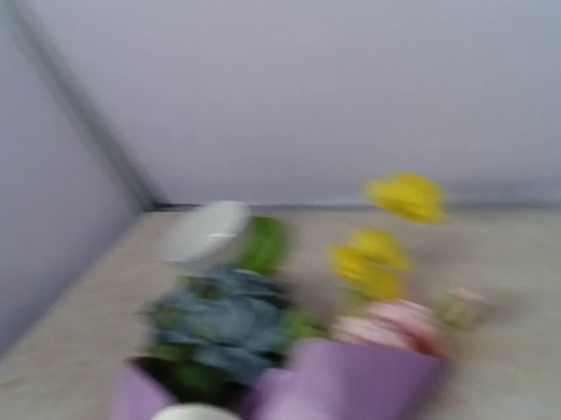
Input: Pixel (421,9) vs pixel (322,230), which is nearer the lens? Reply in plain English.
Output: Weighing pixel (421,9) against pixel (322,230) for camera distance, the nearer is pixel (421,9).
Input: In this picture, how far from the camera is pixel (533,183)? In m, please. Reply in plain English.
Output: Measured from the camera, pixel (533,183) is 0.606 metres away.
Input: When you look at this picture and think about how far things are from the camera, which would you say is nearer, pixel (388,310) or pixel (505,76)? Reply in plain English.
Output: Checking pixel (388,310) against pixel (505,76), the one with less depth is pixel (388,310).
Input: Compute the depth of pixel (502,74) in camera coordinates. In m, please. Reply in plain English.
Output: Looking through the camera, pixel (502,74) is about 0.547 metres away.
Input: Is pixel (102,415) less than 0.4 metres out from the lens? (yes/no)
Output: No
